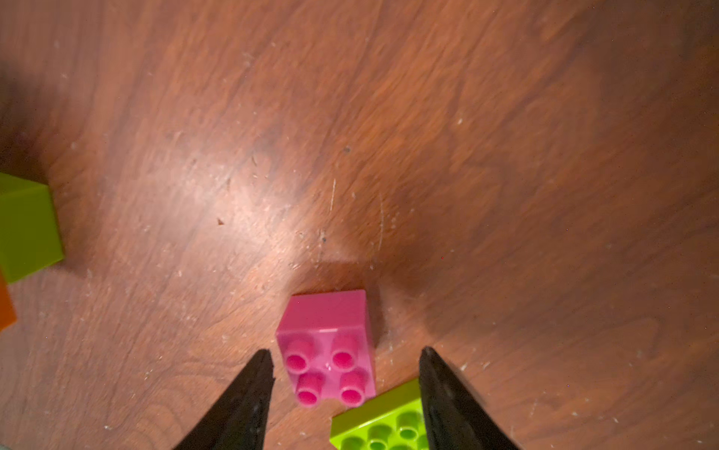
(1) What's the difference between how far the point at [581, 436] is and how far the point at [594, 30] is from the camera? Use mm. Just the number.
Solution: 53
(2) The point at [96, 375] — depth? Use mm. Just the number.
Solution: 138
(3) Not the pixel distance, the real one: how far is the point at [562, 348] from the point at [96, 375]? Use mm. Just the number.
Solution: 230
